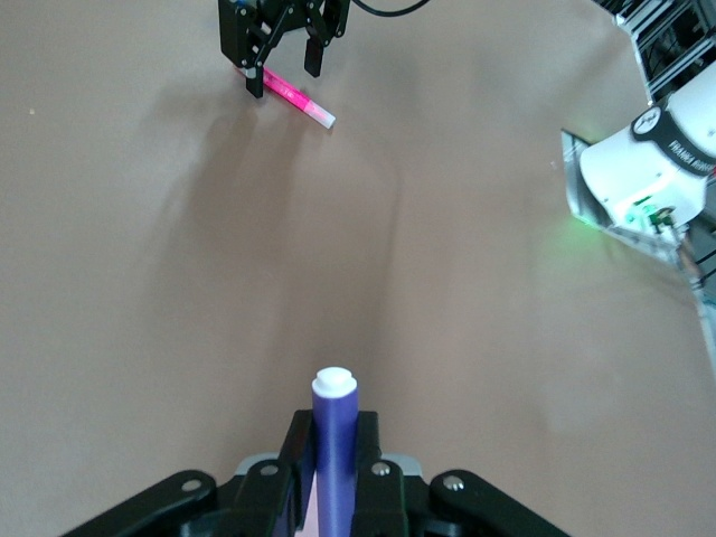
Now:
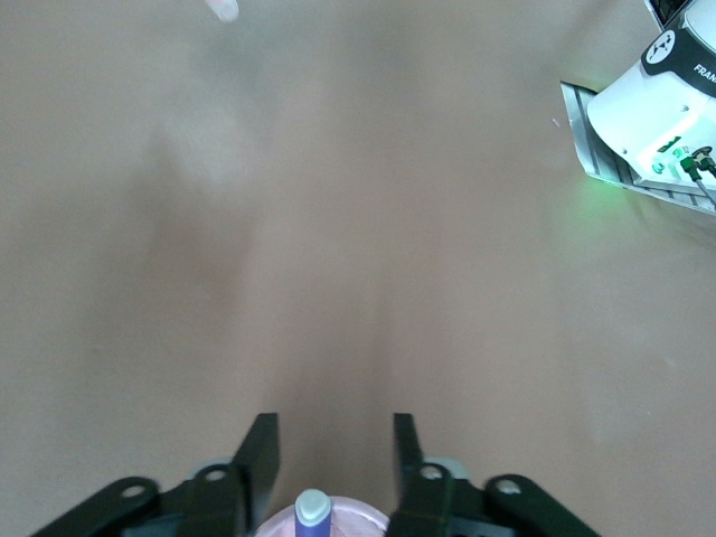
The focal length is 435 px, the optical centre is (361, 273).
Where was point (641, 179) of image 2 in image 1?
[614, 225]
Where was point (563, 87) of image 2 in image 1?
[562, 135]
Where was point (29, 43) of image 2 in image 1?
[128, 27]
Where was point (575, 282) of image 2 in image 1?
[552, 303]
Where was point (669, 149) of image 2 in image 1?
[641, 204]
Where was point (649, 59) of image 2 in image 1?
[636, 129]
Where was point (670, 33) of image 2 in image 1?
[656, 110]
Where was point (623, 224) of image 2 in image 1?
[595, 261]
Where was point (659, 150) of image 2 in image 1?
[633, 204]
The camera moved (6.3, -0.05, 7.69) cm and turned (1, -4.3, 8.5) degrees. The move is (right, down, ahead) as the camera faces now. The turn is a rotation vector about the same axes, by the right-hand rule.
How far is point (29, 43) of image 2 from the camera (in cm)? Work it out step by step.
Match in image 1: (128, 27)
Lens distortion: small
Corrected for the turn = (128, 27) rotated by (-1, 4.3, -8.5) degrees = (139, 79)
Shift in x = 139 − 29 = 110 px
Pixels from centre = 139 − 361 = -222 px
Depth = (focal length × move right − pixels from centre × move ahead) / shift = (435 × 6.3 − (-222) × 7.69) / 110 = (2740.5 − (-1707.18)) / 110 = 4447.68 / 110 = 40.4 cm
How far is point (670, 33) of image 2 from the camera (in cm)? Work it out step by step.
Match in image 1: (656, 110)
Lens distortion: small
Corrected for the turn = (656, 110) rotated by (-1, 4.3, -8.5) degrees = (675, 64)
Shift in y = 64 − 33 = 31 px
Pixels from centre = 64 − 273 = -209 px
Depth = (focal length × move down − pixels from centre × move ahead) / shift = (435 × (-0.05) − (-209) × 7.69) / 31 = (-21.75 − (-1607.21)) / 31 = 1585.46 / 31 = 51.1 cm
